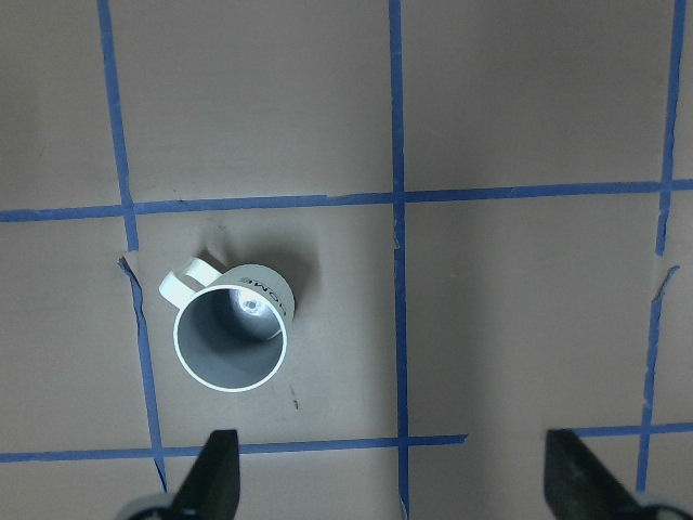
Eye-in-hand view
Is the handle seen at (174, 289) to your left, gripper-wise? yes
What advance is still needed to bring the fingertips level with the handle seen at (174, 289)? 219mm
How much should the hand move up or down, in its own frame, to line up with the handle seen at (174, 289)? up: 12mm
